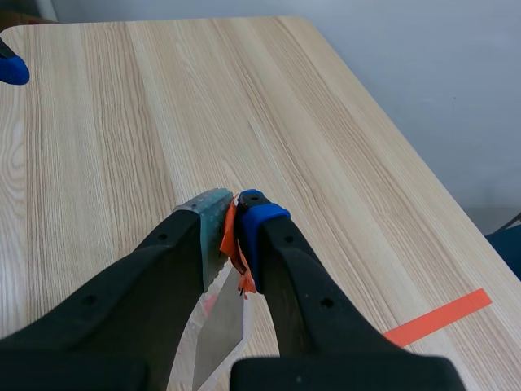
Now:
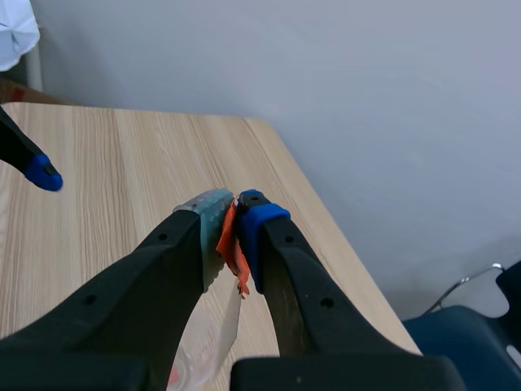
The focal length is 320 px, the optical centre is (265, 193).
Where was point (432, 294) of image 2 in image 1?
[511, 208]
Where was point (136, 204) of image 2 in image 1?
[160, 123]
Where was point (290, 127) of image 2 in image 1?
[334, 20]
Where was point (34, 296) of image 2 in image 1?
[62, 227]
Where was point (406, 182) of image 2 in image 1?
[485, 74]
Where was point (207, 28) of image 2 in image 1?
out of view
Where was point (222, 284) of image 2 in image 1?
hidden
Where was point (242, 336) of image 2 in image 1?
hidden
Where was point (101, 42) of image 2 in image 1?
out of view
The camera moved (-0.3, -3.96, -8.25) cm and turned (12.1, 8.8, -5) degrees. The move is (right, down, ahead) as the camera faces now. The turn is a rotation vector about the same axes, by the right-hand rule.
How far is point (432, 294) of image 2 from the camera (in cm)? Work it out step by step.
Match in image 1: (511, 208)
Lens distortion: small
With the camera's turn undone = (511, 208) rotated by (-12.1, -8.8, 5) degrees = (443, 291)
Disparity in x = 443 - 432 = 11 px
Pixels from centre = 443 - 265 = 178 px
Depth = (focal length * move right - pixels from centre * move ahead) / disparity = (320 * (-0.3) - 178 * (-8.25)) / 11 = (-96 - (-1468.5)) / 11 = 1372.5 / 11 = 124.8 cm
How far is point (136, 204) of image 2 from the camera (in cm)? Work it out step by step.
Match in image 1: (160, 123)
Lens distortion: small
With the camera's turn undone = (160, 123) rotated by (-12.1, -8.8, 5) degrees = (110, 178)
Disparity in x = 110 - 136 = -26 px
Pixels from centre = 110 - 265 = -155 px
Depth = (focal length * move right - pixels from centre * move ahead) / disparity = (320 * (-0.3) - (-155) * (-8.25)) / (-26) = (-96 - 1278.75) / (-26) = -1374.75 / (-26) = 52.9 cm
